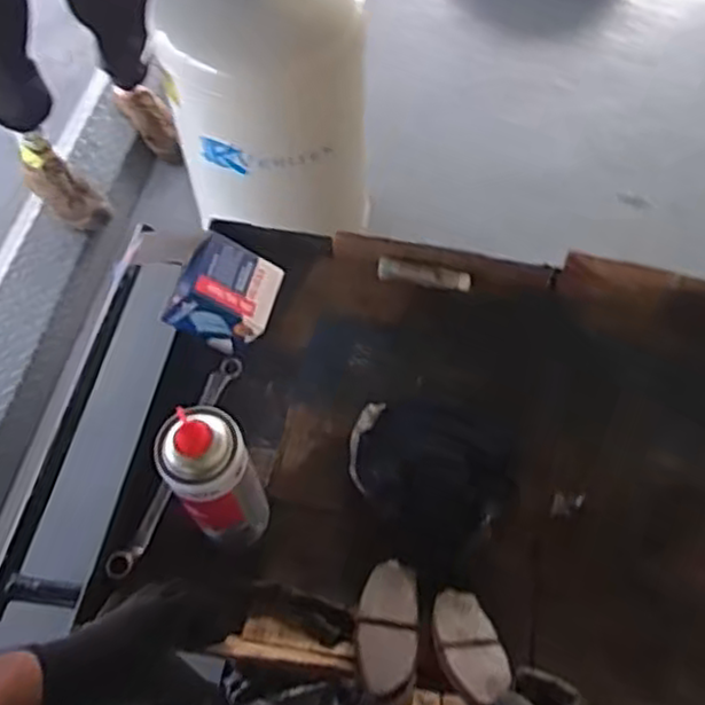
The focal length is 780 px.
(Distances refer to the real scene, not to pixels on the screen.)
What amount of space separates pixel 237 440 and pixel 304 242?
36.0cm

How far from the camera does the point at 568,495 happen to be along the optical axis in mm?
788

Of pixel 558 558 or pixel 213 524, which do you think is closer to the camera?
pixel 213 524

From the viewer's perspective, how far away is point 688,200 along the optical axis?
2043 mm

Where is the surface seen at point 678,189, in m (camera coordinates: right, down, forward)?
(0.878, -0.439, 2.038)

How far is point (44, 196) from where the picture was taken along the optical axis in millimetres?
2074

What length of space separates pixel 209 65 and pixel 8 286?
0.85 metres

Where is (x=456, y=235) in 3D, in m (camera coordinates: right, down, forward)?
(0.298, -0.334, 2.200)

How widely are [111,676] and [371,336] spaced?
0.42m

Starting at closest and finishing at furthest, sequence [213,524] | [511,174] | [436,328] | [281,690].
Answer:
1. [213,524]
2. [436,328]
3. [281,690]
4. [511,174]

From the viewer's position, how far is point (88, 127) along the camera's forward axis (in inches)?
86.82

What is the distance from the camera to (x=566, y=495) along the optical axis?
2.588 feet

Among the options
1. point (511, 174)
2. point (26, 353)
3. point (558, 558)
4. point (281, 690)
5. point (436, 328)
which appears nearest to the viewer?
point (558, 558)

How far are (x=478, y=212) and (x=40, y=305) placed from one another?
1.16 m

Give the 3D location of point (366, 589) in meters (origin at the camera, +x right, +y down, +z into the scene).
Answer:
(0.014, 0.217, 0.734)

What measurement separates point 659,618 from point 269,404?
44.3 centimetres

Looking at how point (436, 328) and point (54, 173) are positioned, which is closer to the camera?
point (436, 328)

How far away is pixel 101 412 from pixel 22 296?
2.728 ft

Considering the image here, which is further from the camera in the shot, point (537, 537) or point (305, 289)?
point (305, 289)

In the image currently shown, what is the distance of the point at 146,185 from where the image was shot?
2089mm

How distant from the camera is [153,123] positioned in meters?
2.12

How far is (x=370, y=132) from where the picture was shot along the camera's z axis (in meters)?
2.32

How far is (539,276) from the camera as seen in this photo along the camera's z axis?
883 millimetres
